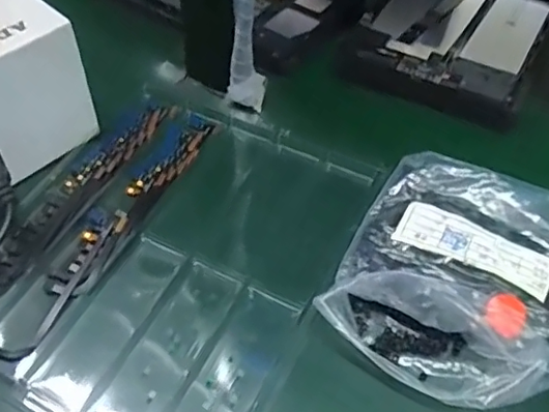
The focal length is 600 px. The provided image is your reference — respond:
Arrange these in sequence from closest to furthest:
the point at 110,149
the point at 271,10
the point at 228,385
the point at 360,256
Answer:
the point at 228,385
the point at 360,256
the point at 110,149
the point at 271,10

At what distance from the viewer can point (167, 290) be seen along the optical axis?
374 millimetres

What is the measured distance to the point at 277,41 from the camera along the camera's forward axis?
1.726 ft

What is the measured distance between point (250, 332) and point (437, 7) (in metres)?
0.372

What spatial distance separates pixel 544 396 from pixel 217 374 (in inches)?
7.23

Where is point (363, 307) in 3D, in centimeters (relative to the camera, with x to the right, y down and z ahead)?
(5.5, 6.3, 37.3)

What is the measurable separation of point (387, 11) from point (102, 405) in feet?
1.403

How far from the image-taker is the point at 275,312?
1.217ft

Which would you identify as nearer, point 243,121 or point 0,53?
point 0,53

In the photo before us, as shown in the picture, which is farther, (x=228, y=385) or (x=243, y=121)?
(x=243, y=121)

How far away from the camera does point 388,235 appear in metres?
0.405

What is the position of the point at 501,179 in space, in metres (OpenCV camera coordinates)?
(0.158, -0.018, 0.428)

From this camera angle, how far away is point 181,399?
0.333 meters

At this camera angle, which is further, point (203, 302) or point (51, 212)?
point (51, 212)

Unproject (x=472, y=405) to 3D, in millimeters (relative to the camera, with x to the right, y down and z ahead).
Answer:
(110, 111, 338)

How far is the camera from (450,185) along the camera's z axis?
0.428 m

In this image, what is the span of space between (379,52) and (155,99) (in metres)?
0.197

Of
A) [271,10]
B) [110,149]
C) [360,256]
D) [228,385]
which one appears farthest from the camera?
[271,10]

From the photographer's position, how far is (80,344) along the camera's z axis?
0.352 m

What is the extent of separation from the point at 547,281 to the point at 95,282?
28.3cm

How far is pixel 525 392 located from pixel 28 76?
0.363 metres

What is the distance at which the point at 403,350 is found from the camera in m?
0.359

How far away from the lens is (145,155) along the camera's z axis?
0.451 meters
